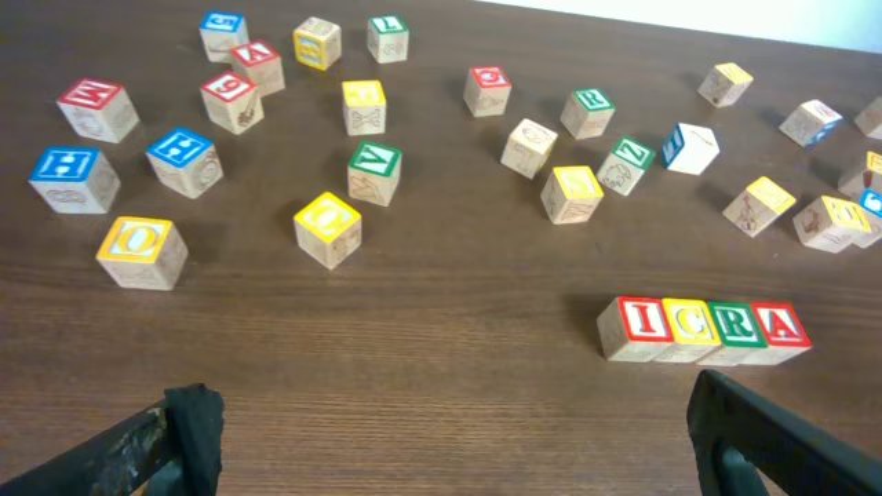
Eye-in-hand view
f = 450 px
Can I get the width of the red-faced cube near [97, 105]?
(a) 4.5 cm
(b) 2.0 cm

(a)

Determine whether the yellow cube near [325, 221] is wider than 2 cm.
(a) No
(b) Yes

(b)

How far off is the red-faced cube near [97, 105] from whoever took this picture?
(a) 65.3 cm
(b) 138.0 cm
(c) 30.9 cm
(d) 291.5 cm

(c)

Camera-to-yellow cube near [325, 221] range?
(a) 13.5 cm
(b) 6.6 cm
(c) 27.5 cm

(c)

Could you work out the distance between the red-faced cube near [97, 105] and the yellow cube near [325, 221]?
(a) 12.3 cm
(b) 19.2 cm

(b)

